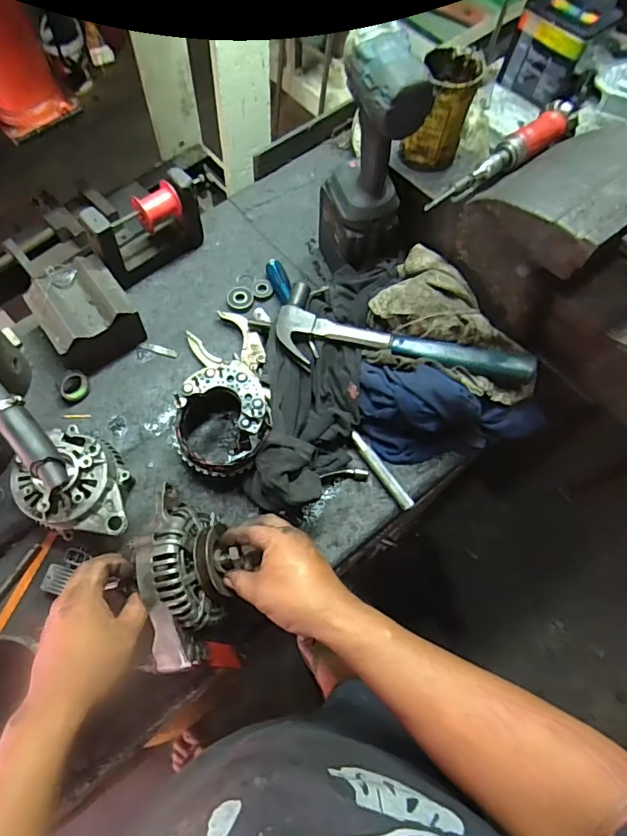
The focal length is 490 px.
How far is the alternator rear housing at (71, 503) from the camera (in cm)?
62.1
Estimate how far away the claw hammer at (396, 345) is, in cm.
64.4
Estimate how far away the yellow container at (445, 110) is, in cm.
61.4
